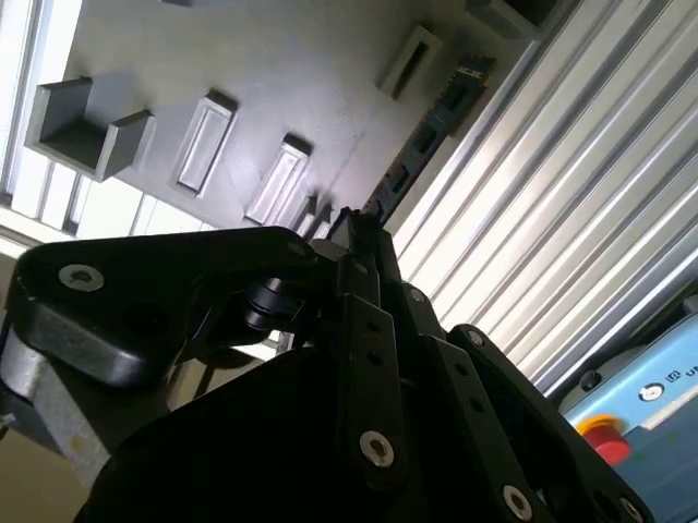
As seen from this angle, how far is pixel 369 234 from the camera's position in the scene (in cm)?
14.8

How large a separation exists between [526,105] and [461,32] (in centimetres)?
5.8

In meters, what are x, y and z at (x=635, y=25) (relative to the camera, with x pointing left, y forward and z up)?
(-0.153, 0.228, 0.126)

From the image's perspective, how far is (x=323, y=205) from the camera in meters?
0.263

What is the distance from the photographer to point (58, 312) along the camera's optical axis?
6.4 centimetres

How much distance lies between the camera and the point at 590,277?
0.992ft

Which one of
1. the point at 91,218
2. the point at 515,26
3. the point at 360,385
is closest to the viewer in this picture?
the point at 360,385

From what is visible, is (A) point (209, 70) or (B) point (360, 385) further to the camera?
(A) point (209, 70)

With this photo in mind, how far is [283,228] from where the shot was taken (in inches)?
4.56

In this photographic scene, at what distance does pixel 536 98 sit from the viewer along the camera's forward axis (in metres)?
0.245

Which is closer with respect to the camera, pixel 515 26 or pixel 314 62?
pixel 515 26

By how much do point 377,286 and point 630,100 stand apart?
22.6 cm

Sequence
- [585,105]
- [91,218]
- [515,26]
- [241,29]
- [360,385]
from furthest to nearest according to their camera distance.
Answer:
1. [91,218]
2. [585,105]
3. [241,29]
4. [515,26]
5. [360,385]

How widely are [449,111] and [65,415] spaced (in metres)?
0.130

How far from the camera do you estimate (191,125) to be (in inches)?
9.25

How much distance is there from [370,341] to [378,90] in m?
0.185

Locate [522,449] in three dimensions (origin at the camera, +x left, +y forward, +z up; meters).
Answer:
(-0.037, 0.091, -0.040)

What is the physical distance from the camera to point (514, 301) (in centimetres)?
31.1

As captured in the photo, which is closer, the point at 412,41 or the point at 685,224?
the point at 412,41

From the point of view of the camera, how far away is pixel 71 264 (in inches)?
2.86

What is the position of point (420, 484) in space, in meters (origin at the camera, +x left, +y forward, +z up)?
(-0.012, 0.068, -0.036)

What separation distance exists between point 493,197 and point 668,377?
0.176 metres

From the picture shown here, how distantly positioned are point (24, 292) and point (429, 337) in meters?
0.077
